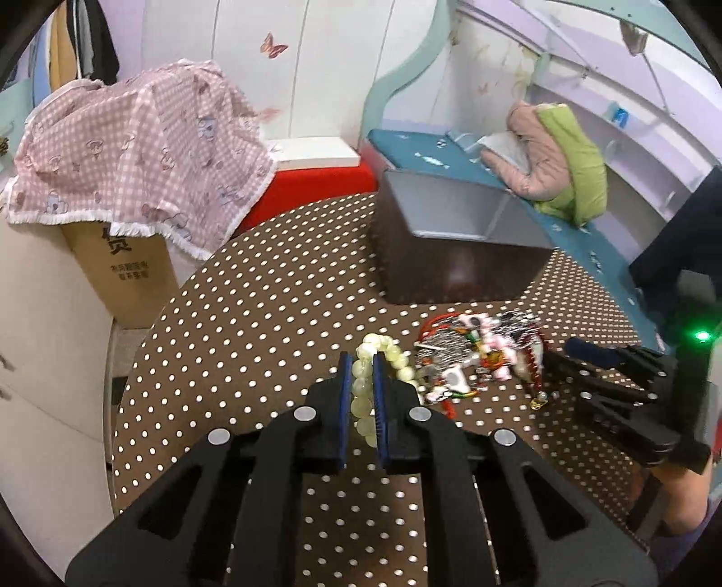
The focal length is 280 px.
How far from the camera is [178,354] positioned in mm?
156

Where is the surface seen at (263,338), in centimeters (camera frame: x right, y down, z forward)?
(-6.6, 3.2, 17.8)

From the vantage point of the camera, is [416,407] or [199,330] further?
[199,330]

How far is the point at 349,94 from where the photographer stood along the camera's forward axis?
1130 millimetres

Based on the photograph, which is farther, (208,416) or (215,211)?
(215,211)

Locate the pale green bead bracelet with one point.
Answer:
(361, 393)

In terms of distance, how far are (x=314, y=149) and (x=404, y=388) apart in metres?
1.260

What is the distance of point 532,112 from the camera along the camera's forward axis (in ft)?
3.134

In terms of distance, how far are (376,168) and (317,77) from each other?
551 millimetres

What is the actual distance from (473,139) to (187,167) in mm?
1501

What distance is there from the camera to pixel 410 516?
0.115 m

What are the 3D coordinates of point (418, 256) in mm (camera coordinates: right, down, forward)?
(37, -22, 175)

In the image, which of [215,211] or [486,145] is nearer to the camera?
[215,211]

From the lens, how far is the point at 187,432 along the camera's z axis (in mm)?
124

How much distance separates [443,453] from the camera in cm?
6.1

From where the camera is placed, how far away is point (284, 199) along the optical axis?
110.8 centimetres

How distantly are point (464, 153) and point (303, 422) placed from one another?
1.616 meters

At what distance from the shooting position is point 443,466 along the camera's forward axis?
5.6cm
